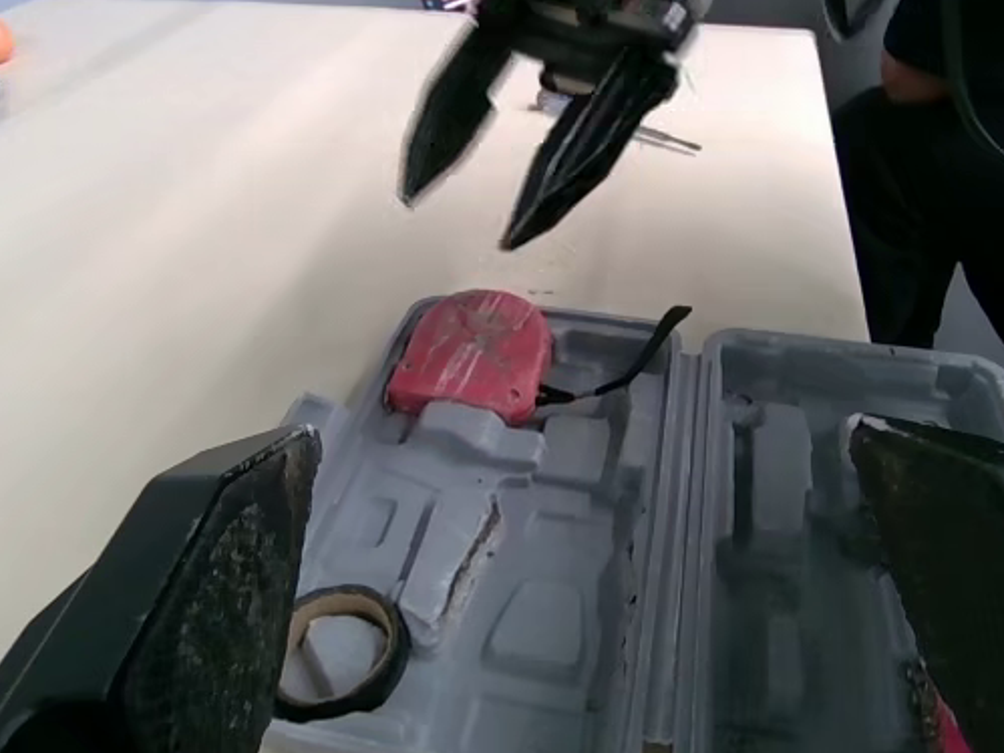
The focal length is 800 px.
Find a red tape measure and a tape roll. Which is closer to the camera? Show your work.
Red tape measure: pixel (465, 347), depth: about 32.4 cm
Tape roll: pixel (341, 651), depth: about 23.0 cm
Comparison: 23.0 < 32.4
Closer to the camera: tape roll
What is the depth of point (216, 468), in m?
0.08
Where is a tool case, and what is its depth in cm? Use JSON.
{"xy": [532, 631], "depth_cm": 23.7}
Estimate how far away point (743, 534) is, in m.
0.26
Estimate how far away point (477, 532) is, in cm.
26.1
